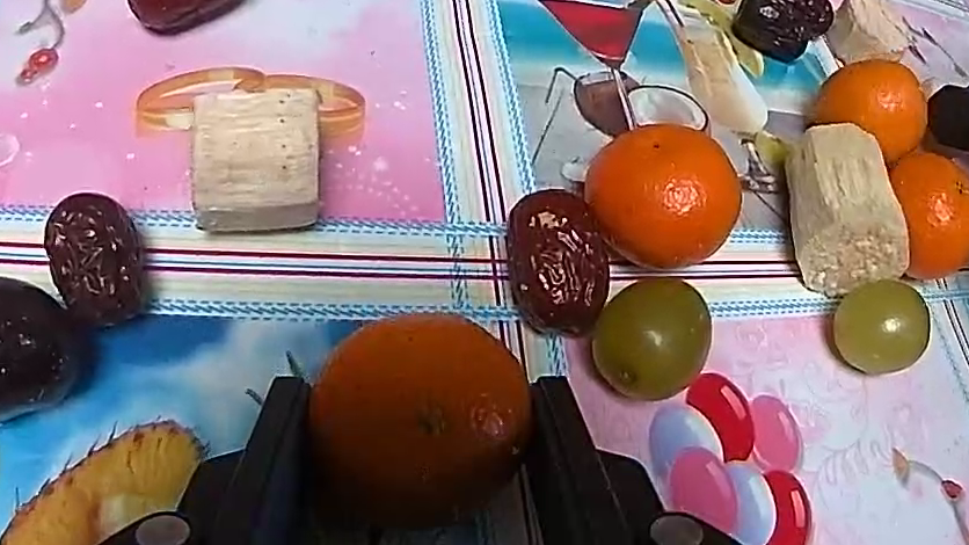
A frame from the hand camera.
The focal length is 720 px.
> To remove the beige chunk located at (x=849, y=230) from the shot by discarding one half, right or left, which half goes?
right
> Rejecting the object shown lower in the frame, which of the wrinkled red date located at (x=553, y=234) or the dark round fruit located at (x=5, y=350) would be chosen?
the wrinkled red date
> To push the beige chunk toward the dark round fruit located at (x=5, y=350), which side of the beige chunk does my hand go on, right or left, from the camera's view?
right
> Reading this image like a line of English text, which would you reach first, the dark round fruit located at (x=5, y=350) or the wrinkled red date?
the dark round fruit
